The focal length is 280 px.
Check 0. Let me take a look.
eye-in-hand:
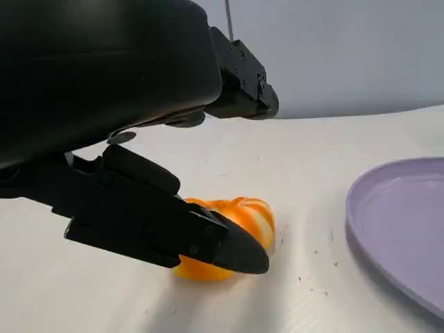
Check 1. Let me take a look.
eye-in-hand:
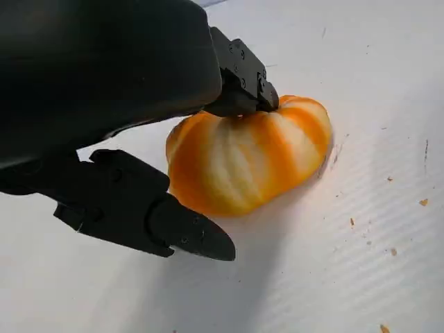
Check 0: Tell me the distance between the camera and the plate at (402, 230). ~23.8 cm
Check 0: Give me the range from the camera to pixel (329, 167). ~35.4 cm
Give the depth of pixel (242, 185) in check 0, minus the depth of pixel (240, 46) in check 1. 22.7 cm
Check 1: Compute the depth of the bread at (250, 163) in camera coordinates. ~15.3 cm
